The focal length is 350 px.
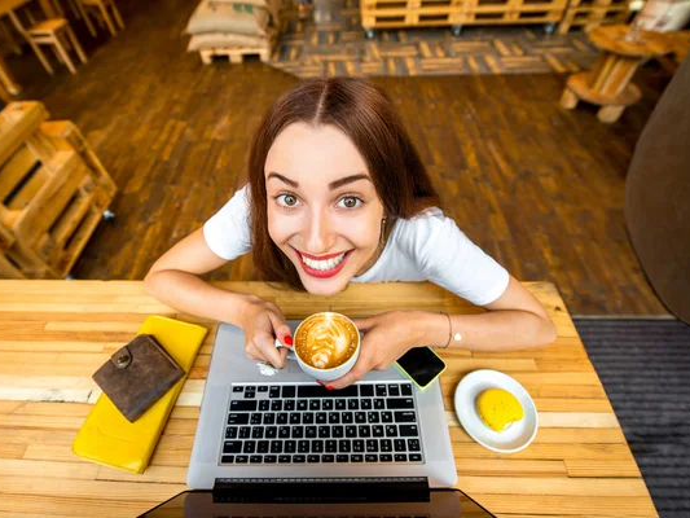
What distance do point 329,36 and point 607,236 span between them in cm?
375

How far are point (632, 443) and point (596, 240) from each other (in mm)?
1195

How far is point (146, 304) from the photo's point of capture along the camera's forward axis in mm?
897

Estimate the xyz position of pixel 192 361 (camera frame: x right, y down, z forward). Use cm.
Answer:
(-35, 24, 79)

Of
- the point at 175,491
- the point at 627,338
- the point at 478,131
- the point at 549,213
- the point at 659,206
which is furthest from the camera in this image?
the point at 478,131

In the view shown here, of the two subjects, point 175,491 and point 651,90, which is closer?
point 175,491

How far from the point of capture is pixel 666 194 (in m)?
1.10

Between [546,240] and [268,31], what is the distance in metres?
3.66

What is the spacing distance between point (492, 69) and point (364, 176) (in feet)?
12.4

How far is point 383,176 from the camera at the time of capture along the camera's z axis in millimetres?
745

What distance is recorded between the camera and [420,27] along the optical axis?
4.29 m

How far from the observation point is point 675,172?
41.5 inches

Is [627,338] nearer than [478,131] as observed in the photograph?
Yes

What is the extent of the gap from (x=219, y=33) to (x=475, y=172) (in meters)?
3.12

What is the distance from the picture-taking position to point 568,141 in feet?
9.50

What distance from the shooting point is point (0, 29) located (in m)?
4.27

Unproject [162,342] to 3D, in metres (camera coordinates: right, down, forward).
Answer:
(-0.43, 0.20, 0.81)

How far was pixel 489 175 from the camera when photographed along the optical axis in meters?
2.66

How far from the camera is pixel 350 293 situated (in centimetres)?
93

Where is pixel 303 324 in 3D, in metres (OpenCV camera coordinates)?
(-0.09, 0.13, 0.71)

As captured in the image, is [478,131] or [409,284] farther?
[478,131]

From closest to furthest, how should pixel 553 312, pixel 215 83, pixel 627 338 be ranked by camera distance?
pixel 553 312
pixel 627 338
pixel 215 83

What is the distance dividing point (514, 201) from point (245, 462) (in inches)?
94.0
